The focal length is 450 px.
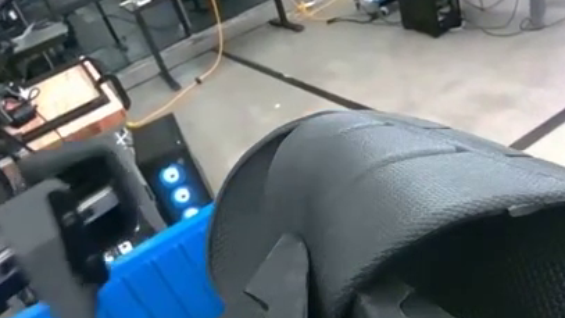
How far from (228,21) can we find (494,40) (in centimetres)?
306.0

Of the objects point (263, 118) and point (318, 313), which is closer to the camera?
point (318, 313)

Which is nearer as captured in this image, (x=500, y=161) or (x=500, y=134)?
(x=500, y=161)

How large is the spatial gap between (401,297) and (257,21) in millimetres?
5385

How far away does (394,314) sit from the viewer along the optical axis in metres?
0.067

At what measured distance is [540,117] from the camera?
2.193 meters

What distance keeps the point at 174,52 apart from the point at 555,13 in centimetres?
355.1

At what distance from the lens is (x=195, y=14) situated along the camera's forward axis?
5.001m

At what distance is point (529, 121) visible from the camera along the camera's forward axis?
2.190 meters

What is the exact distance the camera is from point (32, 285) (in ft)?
0.550

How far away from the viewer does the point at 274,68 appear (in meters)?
3.930

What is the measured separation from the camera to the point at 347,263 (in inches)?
3.16

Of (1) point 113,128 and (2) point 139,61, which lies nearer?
(1) point 113,128

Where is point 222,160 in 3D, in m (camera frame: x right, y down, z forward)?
(-0.378, 0.010, 2.862)

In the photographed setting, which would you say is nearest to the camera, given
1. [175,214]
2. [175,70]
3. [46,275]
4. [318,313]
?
[318,313]

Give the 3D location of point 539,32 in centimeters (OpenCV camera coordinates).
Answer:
(165.0, -81.1, 291.4)

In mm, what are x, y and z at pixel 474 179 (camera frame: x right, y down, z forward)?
(38, 4, 90)

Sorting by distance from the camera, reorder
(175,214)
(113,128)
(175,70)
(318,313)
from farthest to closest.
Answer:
(175,70) > (175,214) > (113,128) > (318,313)

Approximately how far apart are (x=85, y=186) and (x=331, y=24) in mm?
4433

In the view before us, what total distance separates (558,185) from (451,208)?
0.023 metres

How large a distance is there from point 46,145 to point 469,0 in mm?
3102

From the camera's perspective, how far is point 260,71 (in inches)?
157.34

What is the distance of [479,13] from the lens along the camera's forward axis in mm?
3311
